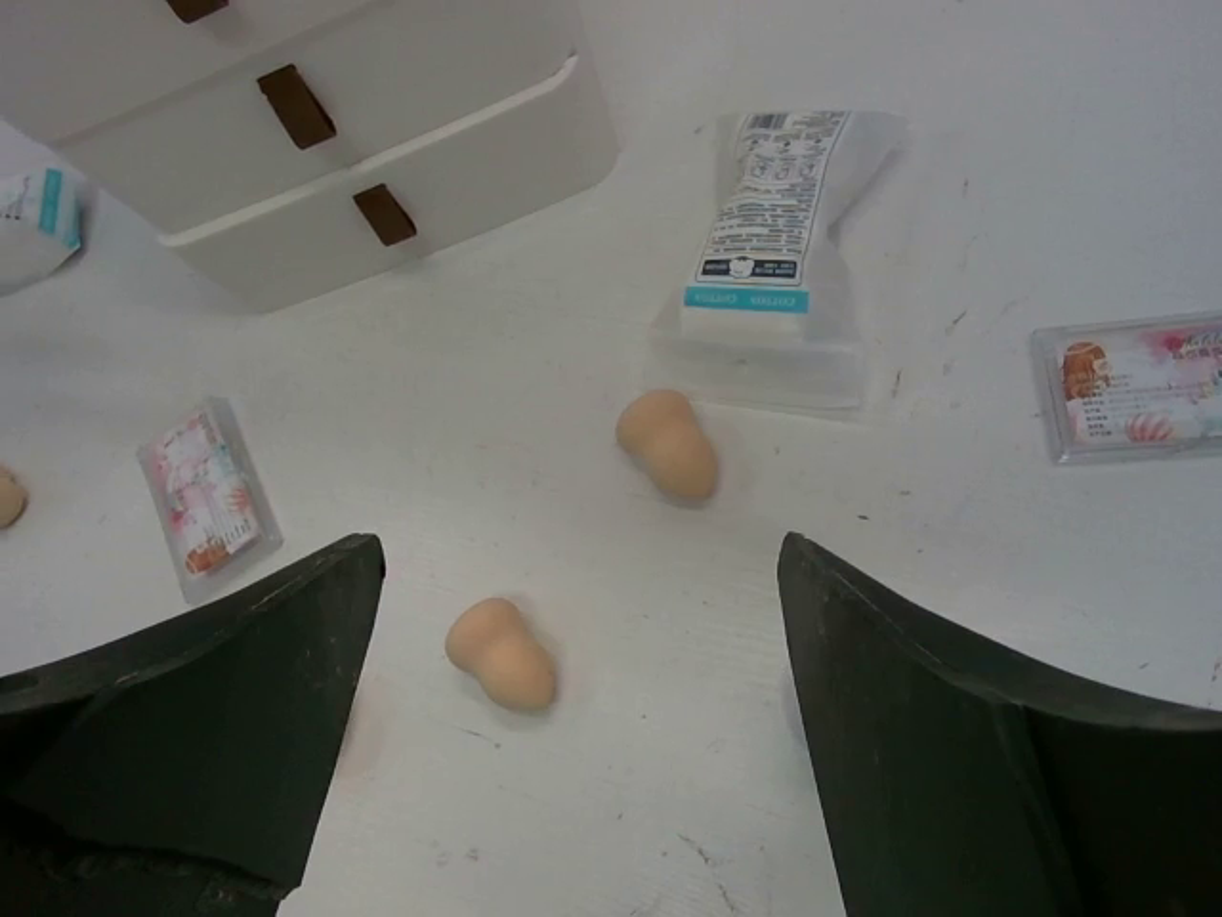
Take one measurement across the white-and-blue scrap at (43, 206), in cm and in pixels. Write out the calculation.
Physical size ≈ 8.4 cm
Endpoints: (43, 167), (43, 277)
Size in pixels = 277 − 167 = 110 px
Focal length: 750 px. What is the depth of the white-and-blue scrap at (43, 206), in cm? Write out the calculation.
Distance = focal length × physical size / size in pixels = 750 × 8.4 / 110 = 57.3 cm
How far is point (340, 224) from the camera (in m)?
0.437
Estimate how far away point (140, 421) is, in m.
0.497
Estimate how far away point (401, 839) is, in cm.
35.1
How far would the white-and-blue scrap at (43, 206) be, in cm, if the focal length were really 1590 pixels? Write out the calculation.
Distance = focal length × physical size / size in pixels = 1590 × 8.4 / 110 = 121.4 cm
